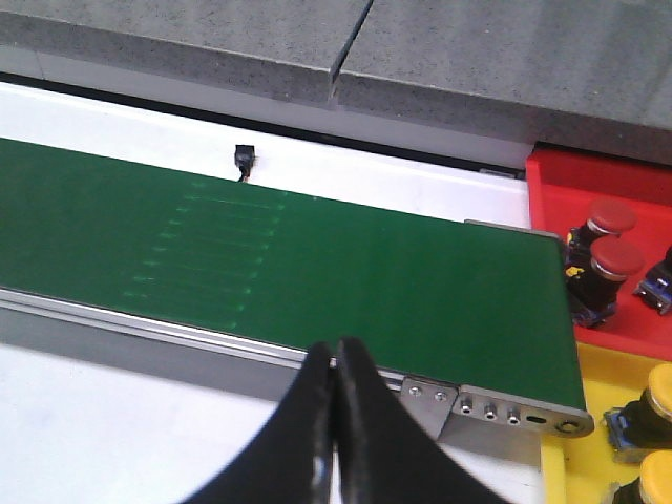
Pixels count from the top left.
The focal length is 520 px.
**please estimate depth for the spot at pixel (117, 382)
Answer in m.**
About 0.378m.

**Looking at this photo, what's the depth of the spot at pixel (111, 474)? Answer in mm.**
About 334mm.

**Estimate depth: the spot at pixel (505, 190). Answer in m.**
About 0.564m.

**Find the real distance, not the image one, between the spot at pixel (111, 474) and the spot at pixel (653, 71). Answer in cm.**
About 65.4cm.

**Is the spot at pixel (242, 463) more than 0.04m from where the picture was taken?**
Yes.

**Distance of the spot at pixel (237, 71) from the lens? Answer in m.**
About 0.556m.

